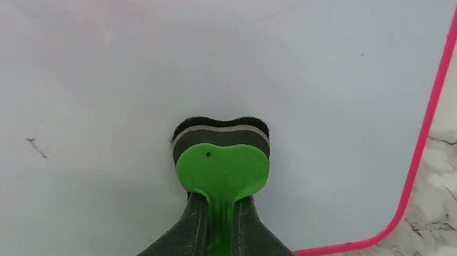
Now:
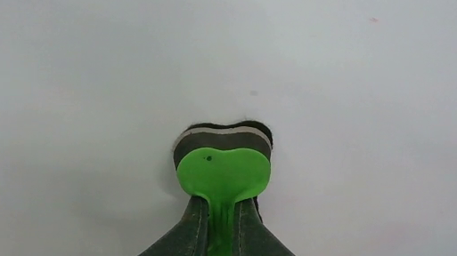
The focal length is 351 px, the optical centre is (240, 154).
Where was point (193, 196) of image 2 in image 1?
moved
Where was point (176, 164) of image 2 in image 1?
moved
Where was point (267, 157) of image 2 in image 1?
moved
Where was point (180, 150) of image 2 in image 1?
moved
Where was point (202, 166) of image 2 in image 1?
moved
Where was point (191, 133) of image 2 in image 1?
moved
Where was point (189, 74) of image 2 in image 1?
out of view
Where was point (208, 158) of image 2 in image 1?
moved
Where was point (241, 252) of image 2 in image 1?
on the gripper
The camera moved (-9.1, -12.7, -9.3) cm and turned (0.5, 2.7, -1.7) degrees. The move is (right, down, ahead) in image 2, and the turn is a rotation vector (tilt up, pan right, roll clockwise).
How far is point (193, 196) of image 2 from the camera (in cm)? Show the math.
Same point in image 1: it moved, so can't triangulate
Estimated depth ≈ 12.9 cm
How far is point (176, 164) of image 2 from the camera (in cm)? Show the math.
Same point in image 1: it moved, so can't triangulate
Estimated depth ≈ 13.1 cm
